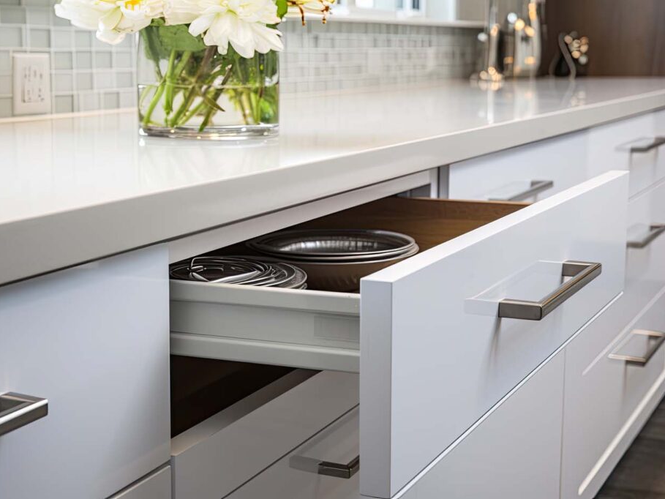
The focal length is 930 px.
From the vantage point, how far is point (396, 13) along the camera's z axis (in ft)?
8.27

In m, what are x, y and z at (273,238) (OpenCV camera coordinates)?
(-0.07, -0.01, 1.13)

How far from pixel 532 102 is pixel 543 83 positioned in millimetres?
1052

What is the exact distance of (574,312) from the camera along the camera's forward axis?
105cm

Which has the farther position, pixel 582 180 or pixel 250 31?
pixel 582 180

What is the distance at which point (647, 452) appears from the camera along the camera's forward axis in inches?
81.2

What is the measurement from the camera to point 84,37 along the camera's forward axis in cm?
142

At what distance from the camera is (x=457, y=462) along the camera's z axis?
30.5 inches

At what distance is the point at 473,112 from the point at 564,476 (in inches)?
26.3

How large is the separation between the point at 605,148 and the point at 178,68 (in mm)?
1046

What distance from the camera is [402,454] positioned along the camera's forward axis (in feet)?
2.22

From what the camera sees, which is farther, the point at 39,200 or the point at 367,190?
the point at 367,190

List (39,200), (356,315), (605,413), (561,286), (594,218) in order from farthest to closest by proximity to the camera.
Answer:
1. (605,413)
2. (594,218)
3. (561,286)
4. (356,315)
5. (39,200)

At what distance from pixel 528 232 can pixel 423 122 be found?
0.52 m

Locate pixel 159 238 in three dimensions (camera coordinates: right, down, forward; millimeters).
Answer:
(-123, -8, 663)

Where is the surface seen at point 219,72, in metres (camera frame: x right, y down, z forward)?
(-0.13, -0.20, 1.04)

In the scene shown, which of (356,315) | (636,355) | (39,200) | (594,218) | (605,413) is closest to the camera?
(39,200)

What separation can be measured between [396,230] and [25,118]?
0.56m

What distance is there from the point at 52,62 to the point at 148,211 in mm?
812

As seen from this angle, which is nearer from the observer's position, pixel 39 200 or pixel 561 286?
pixel 39 200

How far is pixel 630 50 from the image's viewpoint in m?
3.25

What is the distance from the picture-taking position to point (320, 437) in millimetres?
916

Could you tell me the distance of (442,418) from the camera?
731 millimetres
